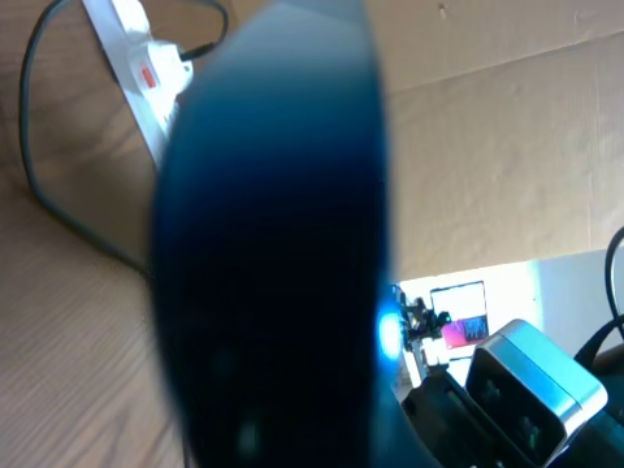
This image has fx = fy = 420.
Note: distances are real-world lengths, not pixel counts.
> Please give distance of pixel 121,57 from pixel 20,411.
31.2 cm
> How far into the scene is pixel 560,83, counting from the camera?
77.4 cm
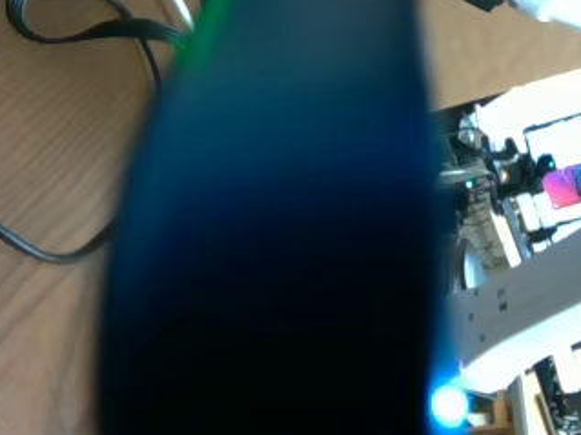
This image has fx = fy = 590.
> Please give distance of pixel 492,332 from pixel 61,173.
28.0 cm
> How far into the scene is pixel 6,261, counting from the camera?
31.1 cm
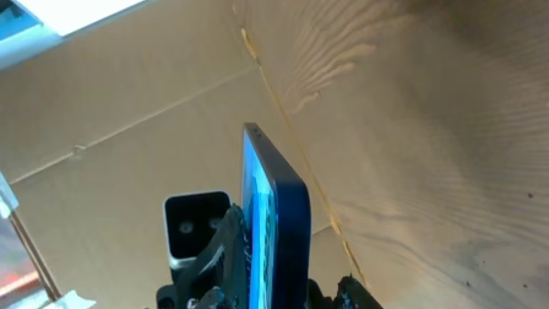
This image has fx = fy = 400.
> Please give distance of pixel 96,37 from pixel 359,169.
60.6 cm
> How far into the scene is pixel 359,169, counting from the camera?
54.8 cm
